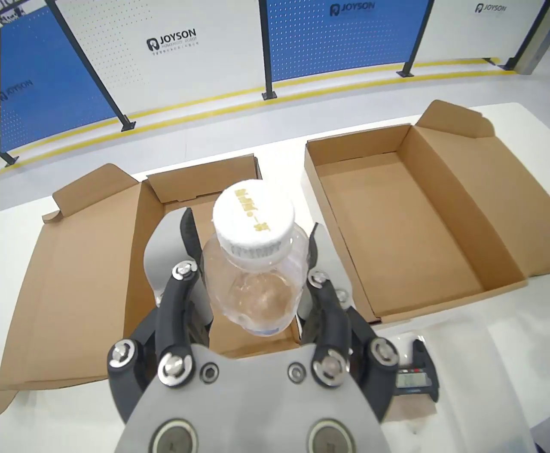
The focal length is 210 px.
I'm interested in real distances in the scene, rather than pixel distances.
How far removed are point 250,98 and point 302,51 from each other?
2.007 feet

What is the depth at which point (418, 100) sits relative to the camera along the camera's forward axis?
1.84m

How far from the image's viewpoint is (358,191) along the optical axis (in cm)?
39.6

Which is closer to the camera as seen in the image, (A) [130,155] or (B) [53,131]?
(A) [130,155]

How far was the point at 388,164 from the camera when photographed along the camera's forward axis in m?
0.42

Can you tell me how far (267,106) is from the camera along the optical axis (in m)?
1.94

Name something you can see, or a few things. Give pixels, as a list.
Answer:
- clear white-capped bottle (251, 296)

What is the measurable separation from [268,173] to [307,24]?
198.7 cm

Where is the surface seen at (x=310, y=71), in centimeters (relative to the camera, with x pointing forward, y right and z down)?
(194.6, 49.2, -153.6)

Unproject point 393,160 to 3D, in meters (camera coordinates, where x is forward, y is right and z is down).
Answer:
(0.425, 0.283, -0.145)

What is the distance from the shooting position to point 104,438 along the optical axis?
0.25 metres

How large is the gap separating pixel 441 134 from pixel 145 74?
2.21 m

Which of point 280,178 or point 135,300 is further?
point 280,178

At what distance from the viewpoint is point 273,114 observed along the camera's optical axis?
186.7 centimetres

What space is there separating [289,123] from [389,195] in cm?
163.6

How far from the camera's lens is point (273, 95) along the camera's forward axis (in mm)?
2034

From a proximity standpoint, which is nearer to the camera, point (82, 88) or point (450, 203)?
point (450, 203)

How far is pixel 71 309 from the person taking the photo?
29.1 centimetres
